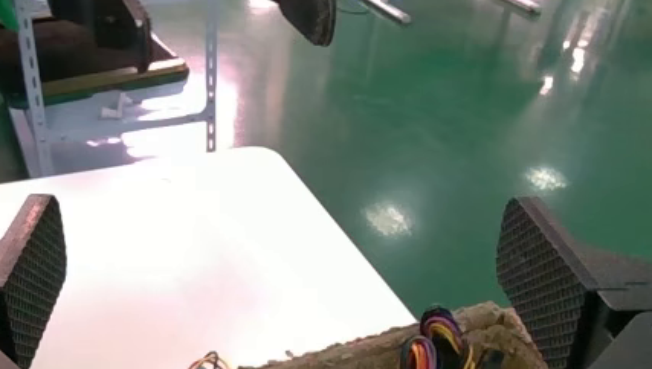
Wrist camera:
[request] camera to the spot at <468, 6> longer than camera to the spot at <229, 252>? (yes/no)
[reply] Yes.
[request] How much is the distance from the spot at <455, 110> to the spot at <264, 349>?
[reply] 1.99 m.
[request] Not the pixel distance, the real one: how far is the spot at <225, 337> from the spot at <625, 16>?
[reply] 3.38 m.
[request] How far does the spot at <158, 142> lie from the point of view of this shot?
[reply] 2.08 m.
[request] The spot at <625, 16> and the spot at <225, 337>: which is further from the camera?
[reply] The spot at <625, 16>.
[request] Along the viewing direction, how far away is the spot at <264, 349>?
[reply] 0.70 m.
